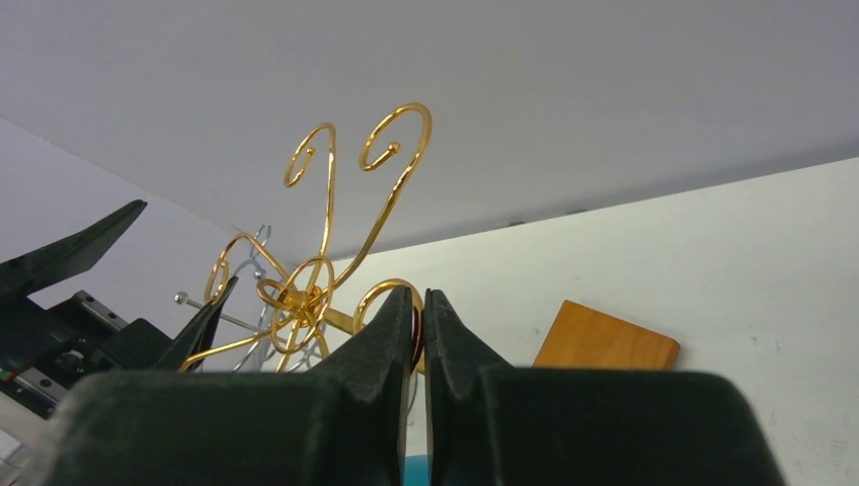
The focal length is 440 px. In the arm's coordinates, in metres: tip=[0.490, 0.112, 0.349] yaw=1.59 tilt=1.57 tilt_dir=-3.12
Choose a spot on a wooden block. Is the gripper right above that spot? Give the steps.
Wooden block: pixel (592, 339)
Going straight down, the gripper lands at: (696, 471)
Gap right in the picture ≈ -0.048 m
Gap up in the picture ≈ 0.126 m
Picture right, in the arm's axes = (cos(yaw), sin(yaw)) = (cos(1.59), sin(1.59)) = (-0.019, 1.000)
Picture up, in the arm's axes = (-sin(yaw), cos(yaw)) = (-1.000, -0.019)
Move = gap right × picture right + gap up × picture up = -0.048 × (-0.019, 1.000) + 0.126 × (-1.000, -0.019) = (-0.125, -0.050) m
Target = tip + move = (0.490, 0.112) + (-0.125, -0.050) = (0.365, 0.062) m
Length of the move = √((-0.125)² + (-0.050)²) = 0.135 m
Lined up (within 0.02 m)? 0.135 ≥ 0.02, so no
